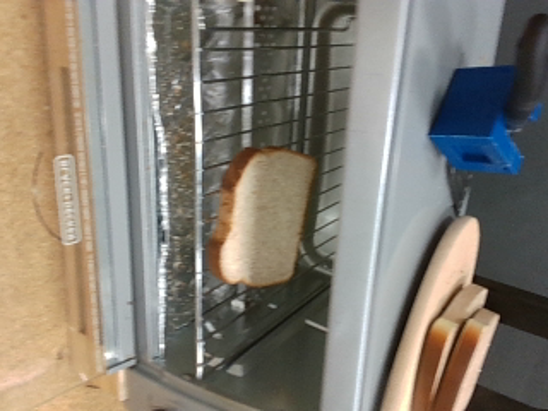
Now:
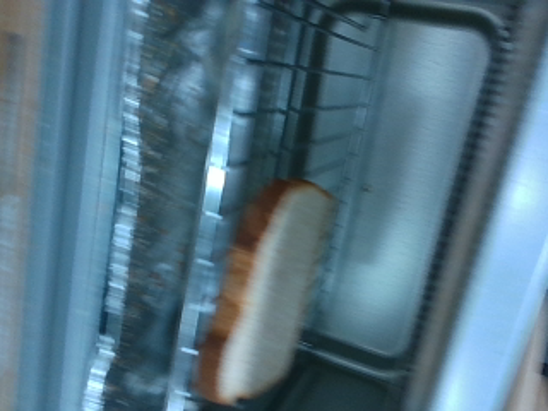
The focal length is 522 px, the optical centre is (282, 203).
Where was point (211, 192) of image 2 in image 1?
[200, 158]
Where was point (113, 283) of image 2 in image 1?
[163, 213]
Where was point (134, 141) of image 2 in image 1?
[164, 130]
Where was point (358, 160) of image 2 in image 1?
hidden
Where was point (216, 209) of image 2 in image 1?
[203, 167]
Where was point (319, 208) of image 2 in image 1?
[298, 163]
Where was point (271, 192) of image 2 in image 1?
[245, 156]
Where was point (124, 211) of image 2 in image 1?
[163, 170]
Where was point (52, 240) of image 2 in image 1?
[127, 189]
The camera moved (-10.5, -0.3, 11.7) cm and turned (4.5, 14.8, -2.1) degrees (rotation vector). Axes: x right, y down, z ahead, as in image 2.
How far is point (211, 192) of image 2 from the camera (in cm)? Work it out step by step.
Same point in image 1: (200, 158)
Lens distortion: small
Without the rotation = (200, 158) rotated by (-4.5, -14.8, 2.1) degrees = (54, 192)
Disparity in x = 54 - 211 = -157 px
Pixels from centre = 54 - 282 = -228 px
Depth = (focal length * move right - pixels from centre * move ahead) / disparity = (522 * (-10.5) - (-228) * 11.7) / (-157) = (-5481 - (-2667.6)) / (-157) = -2813.4 / (-157) = 17.9 cm
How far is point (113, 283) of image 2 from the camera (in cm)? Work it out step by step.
Same point in image 1: (163, 213)
Lens distortion: small
Without the rotation = (163, 213) rotated by (-4.5, -14.8, 2.1) degrees = (6, 250)
Disparity in x = 6 - 113 = -107 px
Pixels from centre = 6 - 282 = -276 px
Depth = (focal length * move right - pixels from centre * move ahead) / disparity = (522 * (-10.5) - (-276) * 11.7) / (-107) = (-5481 - (-3229.2)) / (-107) = -2251.8 / (-107) = 21.0 cm
